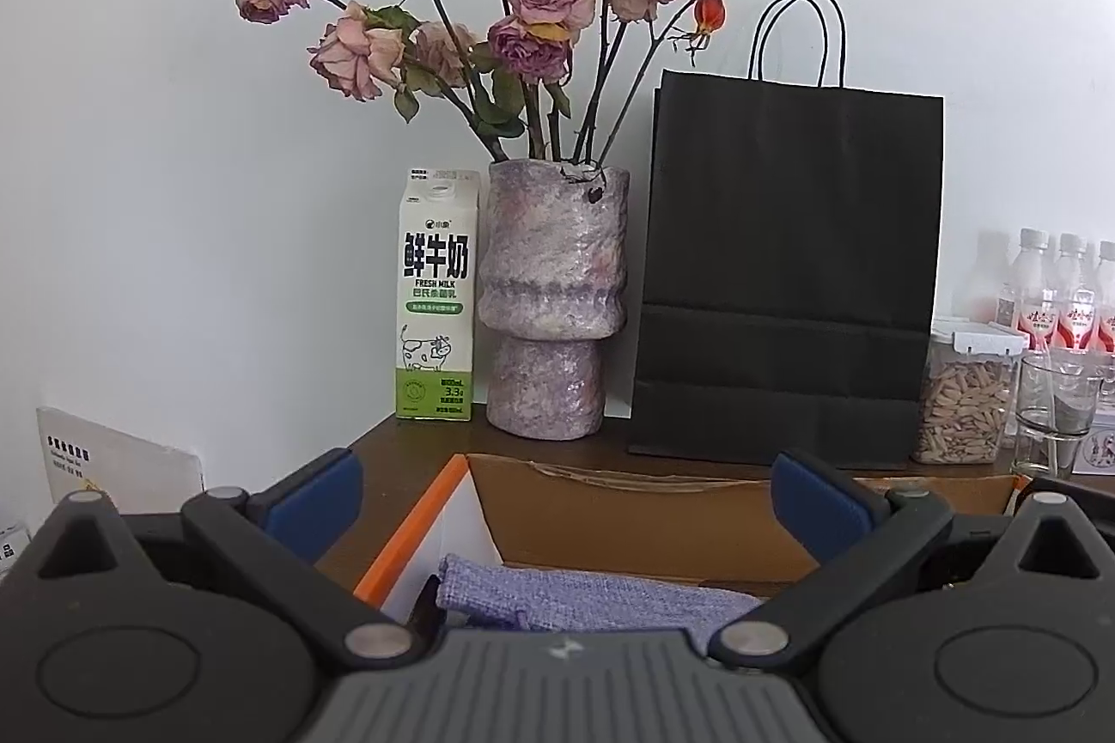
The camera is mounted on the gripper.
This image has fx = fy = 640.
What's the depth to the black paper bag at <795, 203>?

50.3 centimeters

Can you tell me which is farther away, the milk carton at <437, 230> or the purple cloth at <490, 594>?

The milk carton

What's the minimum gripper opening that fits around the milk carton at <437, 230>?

6.9 centimeters

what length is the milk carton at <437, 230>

23.0 centimeters

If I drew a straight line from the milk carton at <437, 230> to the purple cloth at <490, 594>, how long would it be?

42.8 centimeters

